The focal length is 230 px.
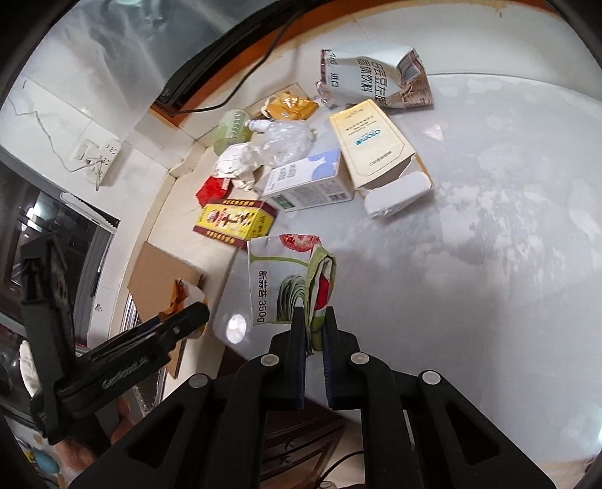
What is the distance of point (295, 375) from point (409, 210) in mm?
155

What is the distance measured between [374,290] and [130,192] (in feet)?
2.876

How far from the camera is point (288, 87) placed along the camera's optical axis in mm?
354

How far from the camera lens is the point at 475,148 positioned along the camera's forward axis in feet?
0.493

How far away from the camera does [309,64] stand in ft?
0.964

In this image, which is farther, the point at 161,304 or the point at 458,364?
the point at 161,304

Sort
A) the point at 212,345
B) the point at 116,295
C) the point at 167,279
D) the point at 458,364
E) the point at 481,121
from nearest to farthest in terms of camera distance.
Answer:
the point at 458,364 < the point at 481,121 < the point at 212,345 < the point at 167,279 < the point at 116,295

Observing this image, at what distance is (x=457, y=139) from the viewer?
0.539 feet

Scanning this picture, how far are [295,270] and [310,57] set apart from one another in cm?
36.6

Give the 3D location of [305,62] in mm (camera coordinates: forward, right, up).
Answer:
(292, -4, 321)

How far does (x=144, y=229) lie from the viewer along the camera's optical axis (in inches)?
26.85

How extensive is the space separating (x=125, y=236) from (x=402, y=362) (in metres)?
0.901

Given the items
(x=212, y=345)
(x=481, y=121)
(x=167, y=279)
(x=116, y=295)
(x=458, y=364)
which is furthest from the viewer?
(x=116, y=295)

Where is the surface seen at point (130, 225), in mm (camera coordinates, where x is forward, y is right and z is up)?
(660, -647, 99)

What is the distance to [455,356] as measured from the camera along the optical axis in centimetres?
11.4

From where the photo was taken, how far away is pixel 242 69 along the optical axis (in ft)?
1.076

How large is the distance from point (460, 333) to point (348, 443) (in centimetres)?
100.7

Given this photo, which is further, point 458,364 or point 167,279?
point 167,279

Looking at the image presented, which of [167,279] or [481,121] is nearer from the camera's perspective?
[481,121]

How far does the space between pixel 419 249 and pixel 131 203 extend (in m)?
0.894

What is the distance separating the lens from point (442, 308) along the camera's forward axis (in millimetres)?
132

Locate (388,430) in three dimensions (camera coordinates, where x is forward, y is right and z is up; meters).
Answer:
(0.038, 0.018, -0.040)

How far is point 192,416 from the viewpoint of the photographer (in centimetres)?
4.2
